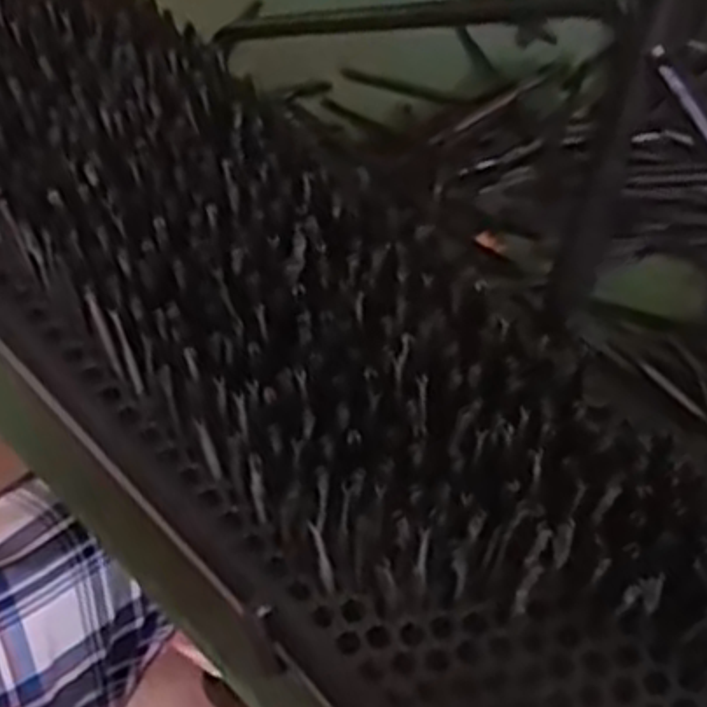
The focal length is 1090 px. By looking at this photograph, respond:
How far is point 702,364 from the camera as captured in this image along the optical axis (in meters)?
0.483

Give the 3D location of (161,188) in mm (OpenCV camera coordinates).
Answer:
(-71, -61, 404)

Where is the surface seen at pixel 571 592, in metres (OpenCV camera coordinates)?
(0.071, 0.078, 0.356)

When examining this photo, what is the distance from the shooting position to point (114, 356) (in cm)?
40.2

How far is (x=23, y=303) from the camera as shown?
0.433m

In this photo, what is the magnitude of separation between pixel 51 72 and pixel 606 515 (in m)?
0.275

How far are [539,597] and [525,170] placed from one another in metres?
0.254

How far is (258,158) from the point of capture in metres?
0.409

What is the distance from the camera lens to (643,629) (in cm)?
35.6

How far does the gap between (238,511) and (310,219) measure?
10.7 cm

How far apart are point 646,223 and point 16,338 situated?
303mm

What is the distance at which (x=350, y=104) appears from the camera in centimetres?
58.0

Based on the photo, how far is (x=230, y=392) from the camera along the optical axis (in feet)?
1.186

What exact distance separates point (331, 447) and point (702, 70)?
0.345 metres

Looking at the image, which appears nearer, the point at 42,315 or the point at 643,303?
the point at 42,315

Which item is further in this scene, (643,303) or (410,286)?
(643,303)

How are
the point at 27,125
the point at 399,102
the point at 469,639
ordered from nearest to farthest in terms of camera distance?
the point at 469,639 < the point at 27,125 < the point at 399,102

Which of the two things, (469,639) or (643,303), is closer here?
(469,639)

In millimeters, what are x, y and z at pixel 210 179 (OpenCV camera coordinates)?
(-53, -65, 407)

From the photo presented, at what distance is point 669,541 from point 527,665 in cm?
6.2

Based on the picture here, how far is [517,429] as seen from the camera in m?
0.350

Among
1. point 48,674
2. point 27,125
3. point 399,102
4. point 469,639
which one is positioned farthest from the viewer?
point 399,102

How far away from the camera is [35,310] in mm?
428
